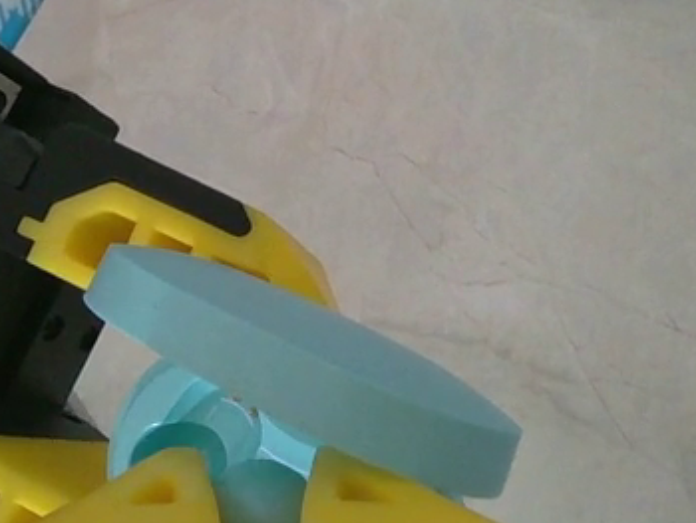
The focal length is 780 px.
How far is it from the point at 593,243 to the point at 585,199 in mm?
20

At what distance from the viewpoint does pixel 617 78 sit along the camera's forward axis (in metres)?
0.36

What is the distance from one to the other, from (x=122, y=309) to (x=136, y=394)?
3.1 centimetres

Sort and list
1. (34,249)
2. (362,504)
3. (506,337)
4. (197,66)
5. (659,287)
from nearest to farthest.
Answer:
(362,504)
(34,249)
(659,287)
(506,337)
(197,66)

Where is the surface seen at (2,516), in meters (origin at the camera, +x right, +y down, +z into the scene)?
(-0.056, 0.041, 0.123)

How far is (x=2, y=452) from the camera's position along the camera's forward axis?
0.13m

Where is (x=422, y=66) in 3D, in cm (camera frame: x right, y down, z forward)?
(3.9, -10.4, 41.7)

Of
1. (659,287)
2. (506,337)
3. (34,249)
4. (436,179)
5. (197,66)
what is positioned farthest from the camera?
(197,66)

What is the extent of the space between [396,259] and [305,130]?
0.10 m

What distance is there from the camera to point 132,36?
1.790ft

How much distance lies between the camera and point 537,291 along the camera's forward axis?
0.36 metres

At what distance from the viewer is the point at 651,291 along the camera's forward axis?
341mm

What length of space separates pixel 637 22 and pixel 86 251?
311mm

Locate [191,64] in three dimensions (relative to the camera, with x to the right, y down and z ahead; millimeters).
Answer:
(-104, -132, 507)

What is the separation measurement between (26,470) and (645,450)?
0.27m

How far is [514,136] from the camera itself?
384 millimetres

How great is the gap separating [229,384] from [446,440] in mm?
25

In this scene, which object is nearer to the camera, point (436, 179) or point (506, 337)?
point (506, 337)

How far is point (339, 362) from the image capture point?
89mm

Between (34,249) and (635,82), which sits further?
(635,82)

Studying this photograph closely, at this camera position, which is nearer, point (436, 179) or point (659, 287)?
point (659, 287)

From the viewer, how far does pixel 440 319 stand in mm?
384

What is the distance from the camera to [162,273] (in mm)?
99
